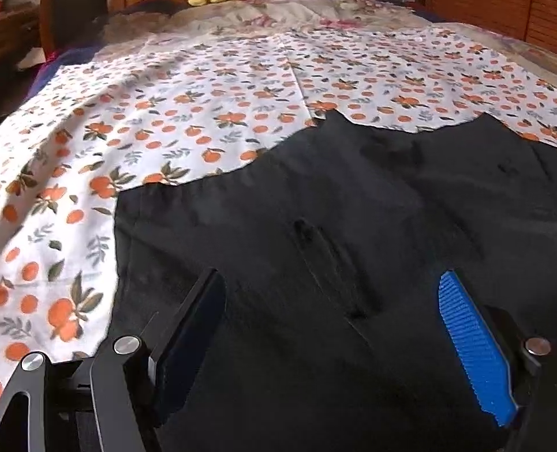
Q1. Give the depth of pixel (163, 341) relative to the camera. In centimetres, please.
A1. About 8.2 centimetres.

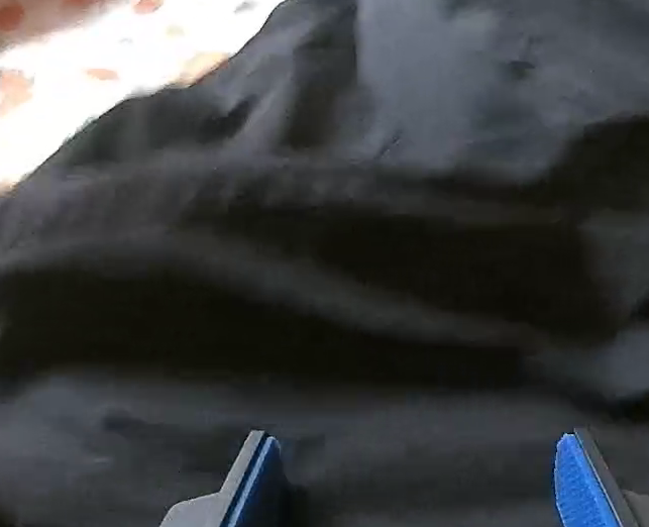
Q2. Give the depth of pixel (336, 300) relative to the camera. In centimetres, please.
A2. About 14.5 centimetres.

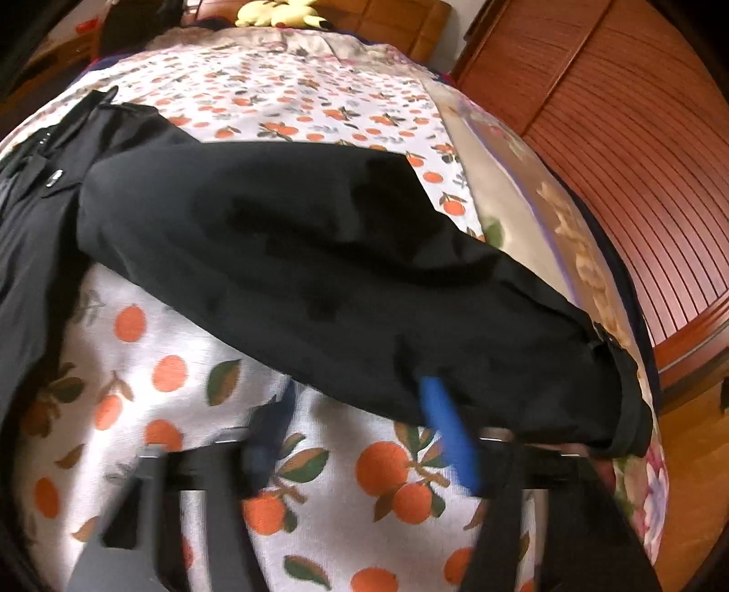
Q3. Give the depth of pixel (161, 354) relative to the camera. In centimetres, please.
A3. About 11.1 centimetres.

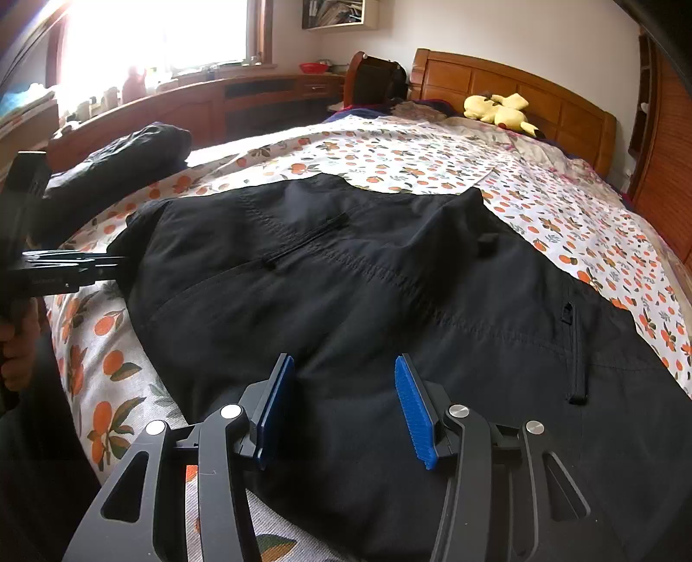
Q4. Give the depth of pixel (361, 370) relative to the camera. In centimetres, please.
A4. About 12.6 centimetres.

